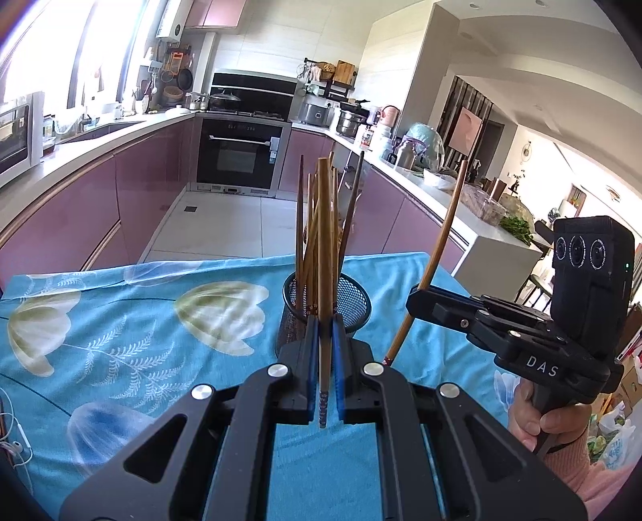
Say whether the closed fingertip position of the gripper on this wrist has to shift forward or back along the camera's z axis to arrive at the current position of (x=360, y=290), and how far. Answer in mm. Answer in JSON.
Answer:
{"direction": "forward", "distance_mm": 136}

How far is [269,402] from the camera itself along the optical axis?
0.066m

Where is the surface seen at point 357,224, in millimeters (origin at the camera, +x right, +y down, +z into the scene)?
(209, -213, 1497)

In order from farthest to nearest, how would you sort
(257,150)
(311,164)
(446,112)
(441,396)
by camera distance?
(446,112) → (311,164) → (257,150) → (441,396)

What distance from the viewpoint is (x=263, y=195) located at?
2.392 m

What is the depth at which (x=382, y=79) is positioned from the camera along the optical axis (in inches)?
68.83

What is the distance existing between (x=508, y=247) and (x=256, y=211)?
1.951m

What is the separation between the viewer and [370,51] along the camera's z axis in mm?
1922

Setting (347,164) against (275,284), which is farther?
(347,164)

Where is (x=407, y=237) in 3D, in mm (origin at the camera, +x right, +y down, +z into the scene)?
(353, -91, 988)

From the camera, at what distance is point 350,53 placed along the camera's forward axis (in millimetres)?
2062

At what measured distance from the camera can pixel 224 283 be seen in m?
0.344

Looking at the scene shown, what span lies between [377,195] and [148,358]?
123.5 centimetres

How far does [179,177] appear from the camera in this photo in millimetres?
1828

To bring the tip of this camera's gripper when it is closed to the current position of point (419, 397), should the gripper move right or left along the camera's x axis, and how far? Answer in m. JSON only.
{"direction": "right", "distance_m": 0.033}

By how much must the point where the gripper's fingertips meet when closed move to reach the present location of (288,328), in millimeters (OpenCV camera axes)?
(-35, 35, 111)

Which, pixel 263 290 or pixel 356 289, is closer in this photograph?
pixel 356 289

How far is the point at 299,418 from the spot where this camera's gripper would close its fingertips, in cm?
6.5

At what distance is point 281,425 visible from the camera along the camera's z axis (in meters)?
0.207

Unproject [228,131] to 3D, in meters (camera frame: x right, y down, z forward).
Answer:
(-0.858, -1.163, 1.909)

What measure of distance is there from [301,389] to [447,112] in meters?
3.915

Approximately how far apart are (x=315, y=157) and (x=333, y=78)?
3.395ft

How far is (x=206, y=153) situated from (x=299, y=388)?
2.419 m

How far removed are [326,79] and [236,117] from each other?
1.120 m

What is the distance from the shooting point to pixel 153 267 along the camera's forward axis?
30.9 cm

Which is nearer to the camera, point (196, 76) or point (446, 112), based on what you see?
point (196, 76)

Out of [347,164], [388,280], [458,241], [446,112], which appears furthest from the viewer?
[446,112]
